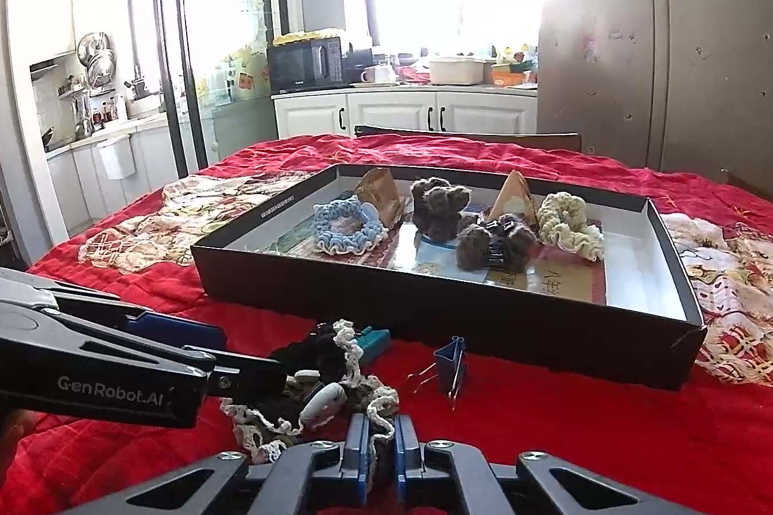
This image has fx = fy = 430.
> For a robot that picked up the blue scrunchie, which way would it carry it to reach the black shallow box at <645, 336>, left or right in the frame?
Right.
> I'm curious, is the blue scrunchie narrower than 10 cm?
Yes.
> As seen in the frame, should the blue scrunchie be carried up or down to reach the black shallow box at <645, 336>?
Down.
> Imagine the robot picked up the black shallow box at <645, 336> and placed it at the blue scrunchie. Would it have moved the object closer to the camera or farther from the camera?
Farther.
